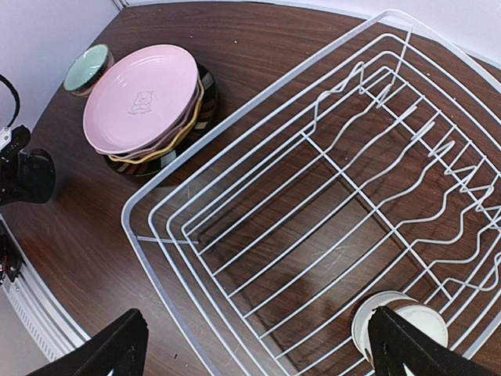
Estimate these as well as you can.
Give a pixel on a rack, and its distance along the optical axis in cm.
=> (338, 170), 31.8 cm
